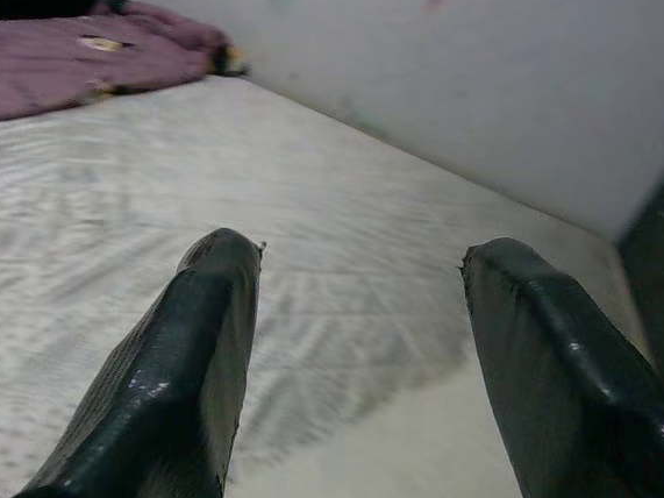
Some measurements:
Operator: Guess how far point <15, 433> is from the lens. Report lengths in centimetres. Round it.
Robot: About 43 cm.
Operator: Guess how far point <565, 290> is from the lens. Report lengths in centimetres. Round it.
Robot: About 7 cm.
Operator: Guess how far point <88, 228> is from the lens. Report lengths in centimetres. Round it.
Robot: About 68 cm.
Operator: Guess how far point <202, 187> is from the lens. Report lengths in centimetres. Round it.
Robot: About 86 cm.
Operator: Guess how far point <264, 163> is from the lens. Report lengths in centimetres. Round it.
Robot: About 102 cm.
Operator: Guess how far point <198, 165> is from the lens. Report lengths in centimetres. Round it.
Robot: About 93 cm.
